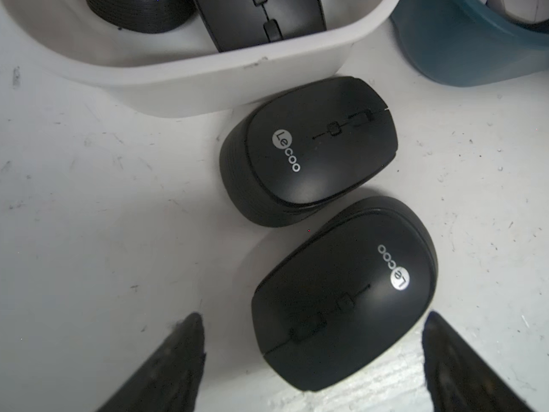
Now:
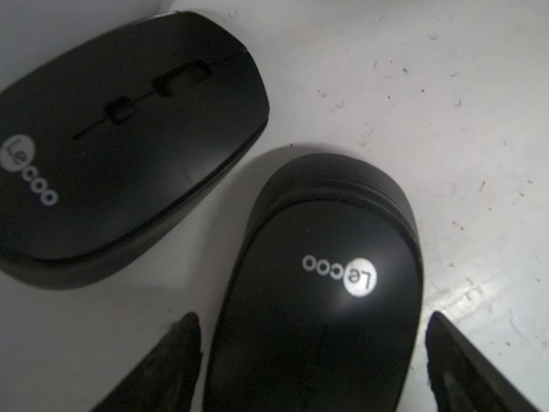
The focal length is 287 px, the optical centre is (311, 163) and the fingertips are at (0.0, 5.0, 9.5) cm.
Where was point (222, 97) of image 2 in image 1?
[378, 134]
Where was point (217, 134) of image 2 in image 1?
[373, 155]
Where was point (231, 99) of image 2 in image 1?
[382, 136]
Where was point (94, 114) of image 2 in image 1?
[322, 127]
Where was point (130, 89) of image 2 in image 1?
[338, 118]
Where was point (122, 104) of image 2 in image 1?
[335, 126]
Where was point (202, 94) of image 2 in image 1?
[369, 130]
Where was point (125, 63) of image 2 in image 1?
[334, 102]
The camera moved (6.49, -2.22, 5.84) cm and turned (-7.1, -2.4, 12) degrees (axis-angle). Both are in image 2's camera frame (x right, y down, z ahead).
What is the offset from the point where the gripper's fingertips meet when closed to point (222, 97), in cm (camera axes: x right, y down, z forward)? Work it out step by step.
Match in image 1: (378, 134)
Lens distortion: small
With the camera's turn undone = (378, 134) rotated by (7.1, 2.4, -12) degrees = (381, 82)
Shift in x = 381 - 222 = 159 px
Pixels from centre = 381 - 311 = 70 px
Depth = (focal length × move right - pixels from centre × move ahead) / shift = (287 × 6.49 - 70 × 5.84) / 159 = (1862.63 - 408.8) / 159 = 1453.83 / 159 = 9.1 cm
Right of the camera = (x - centre x) × depth / focal length = (222 - 311) × 9.1 / 287 = -2.8 cm
Down from the camera = (y - centre y) × depth / focal length = (97 - 163) × 9.1 / 287 = -2.1 cm
From the fingertips = (right, down, depth) - fingertips = (-2.8, -2.1, 9.1) - (0.0, 5.0, 9.5) = (-2.8, -7.1, -0.4) cm
Would the fingertips close on that exact spot? no
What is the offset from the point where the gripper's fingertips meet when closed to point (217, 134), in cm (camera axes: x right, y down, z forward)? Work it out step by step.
Match in image 1: (373, 155)
Lens distortion: small
With the camera's turn undone = (373, 155) rotated by (7.1, 2.4, -12) degrees = (380, 105)
Shift in x = 380 - 217 = 163 px
Pixels from centre = 380 - 311 = 69 px
Depth = (focal length × move right - pixels from centre × move ahead) / shift = (287 × 6.49 - 69 × 5.84) / 163 = (1862.63 - 402.96) / 163 = 1459.67 / 163 = 9.0 cm
Right of the camera = (x - centre x) × depth / focal length = (217 - 311) × 9.0 / 287 = -2.9 cm
Down from the camera = (y - centre y) × depth / focal length = (134 - 163) × 9.0 / 287 = -0.9 cm
From the fingertips = (right, down, depth) - fingertips = (-2.9, -0.9, 9.0) - (0.0, 5.0, 9.5) = (-2.9, -5.9, -0.5) cm
Would the fingertips close on that exact spot? no
